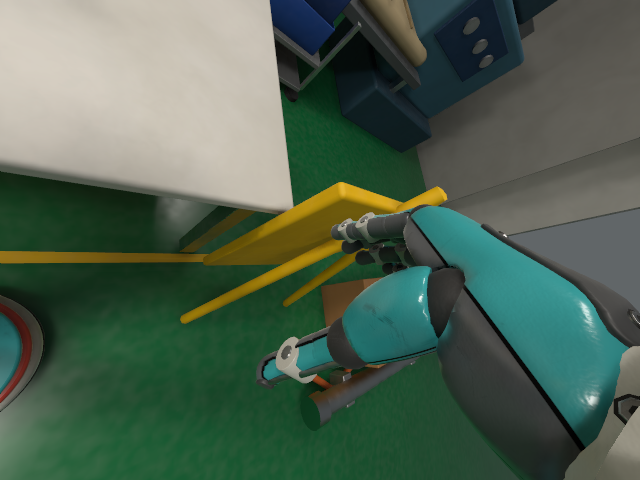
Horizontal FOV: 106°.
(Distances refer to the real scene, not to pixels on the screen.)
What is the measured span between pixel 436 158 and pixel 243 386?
3.845 meters

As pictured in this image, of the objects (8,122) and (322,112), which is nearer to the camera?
(8,122)

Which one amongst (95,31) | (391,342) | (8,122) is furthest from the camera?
(95,31)

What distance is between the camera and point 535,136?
288.0cm

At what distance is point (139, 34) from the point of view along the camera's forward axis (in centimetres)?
50.3

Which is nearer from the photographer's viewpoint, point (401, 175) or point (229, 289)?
point (229, 289)

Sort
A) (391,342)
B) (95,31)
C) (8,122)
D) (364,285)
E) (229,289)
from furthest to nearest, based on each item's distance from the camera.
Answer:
1. (364,285)
2. (229,289)
3. (95,31)
4. (8,122)
5. (391,342)

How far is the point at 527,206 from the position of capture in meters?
3.281

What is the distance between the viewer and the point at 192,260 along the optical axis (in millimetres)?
1173

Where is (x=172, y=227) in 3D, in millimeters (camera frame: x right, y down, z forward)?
(-703, -60, 1152)

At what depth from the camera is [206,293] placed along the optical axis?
118.4 centimetres

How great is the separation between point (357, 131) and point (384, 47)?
848mm

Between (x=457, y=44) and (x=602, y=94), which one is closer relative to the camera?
(x=457, y=44)

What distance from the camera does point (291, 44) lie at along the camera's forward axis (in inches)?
62.34

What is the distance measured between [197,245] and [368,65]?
90.42 inches

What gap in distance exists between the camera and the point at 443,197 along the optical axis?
59.5 centimetres

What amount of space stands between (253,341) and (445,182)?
3.478 metres

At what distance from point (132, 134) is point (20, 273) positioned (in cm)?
79.7

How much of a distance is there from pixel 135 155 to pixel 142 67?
202 mm

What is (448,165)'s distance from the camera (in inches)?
140.29

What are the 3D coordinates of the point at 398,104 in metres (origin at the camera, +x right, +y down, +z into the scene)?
(0.807, -1.393, 2.485)

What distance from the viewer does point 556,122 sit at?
9.043 feet

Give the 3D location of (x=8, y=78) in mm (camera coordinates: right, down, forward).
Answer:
(-456, -236, 354)
